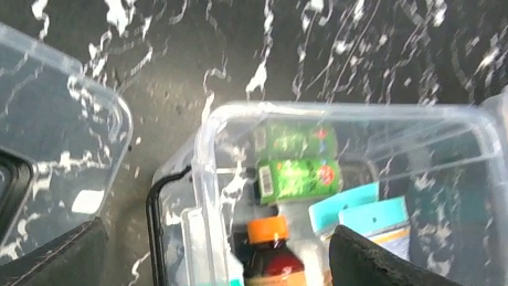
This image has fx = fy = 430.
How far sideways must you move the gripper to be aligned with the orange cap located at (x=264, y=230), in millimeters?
My estimate is 32 mm to the right.
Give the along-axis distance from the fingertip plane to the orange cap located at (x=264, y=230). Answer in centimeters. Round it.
About 9 cm, forward only.
